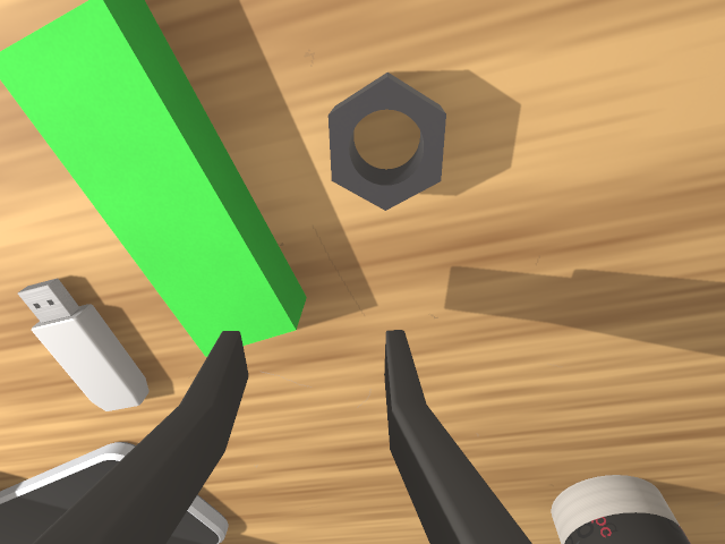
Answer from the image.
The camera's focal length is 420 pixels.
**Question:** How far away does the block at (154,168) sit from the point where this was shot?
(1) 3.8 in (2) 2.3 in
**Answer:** (1)

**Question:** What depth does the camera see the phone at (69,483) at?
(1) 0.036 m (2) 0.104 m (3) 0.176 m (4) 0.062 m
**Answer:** (3)

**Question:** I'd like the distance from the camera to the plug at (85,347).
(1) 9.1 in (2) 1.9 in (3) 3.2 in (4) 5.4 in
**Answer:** (4)

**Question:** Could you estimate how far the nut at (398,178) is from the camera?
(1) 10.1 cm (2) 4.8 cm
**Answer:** (1)

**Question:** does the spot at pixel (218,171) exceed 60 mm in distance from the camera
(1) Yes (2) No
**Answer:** (1)

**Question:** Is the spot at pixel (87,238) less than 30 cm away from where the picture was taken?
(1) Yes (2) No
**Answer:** (1)

